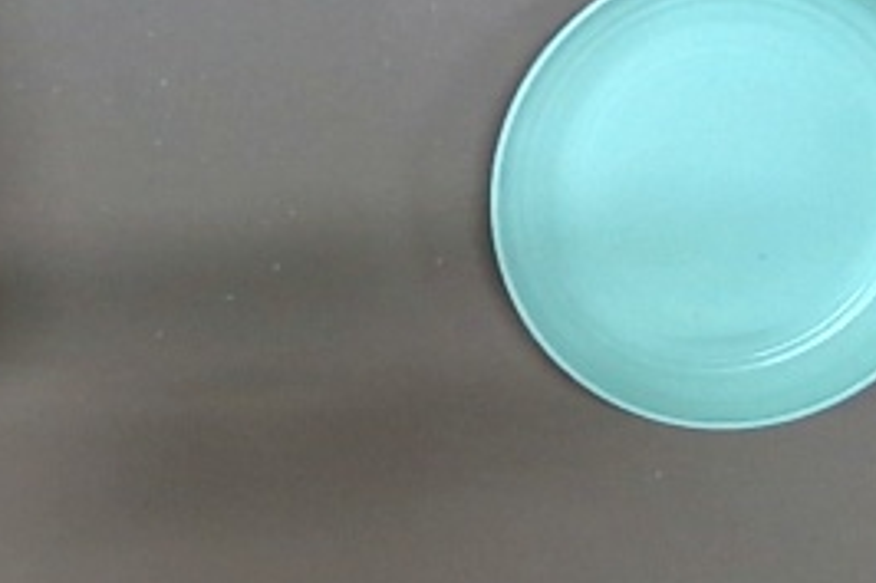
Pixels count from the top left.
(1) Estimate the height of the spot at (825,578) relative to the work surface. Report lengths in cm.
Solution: Measured up from the work surface, the spot at (825,578) is at 0.0 cm.
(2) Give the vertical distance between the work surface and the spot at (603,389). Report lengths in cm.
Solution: Measured up from the work surface, the spot at (603,389) is at 2.2 cm.
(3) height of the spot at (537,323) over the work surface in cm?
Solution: Relative to the work surface, the height of the spot at (537,323) is 2.2 cm.
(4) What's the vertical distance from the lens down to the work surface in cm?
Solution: The camera is 53.9 cm above the work surface.
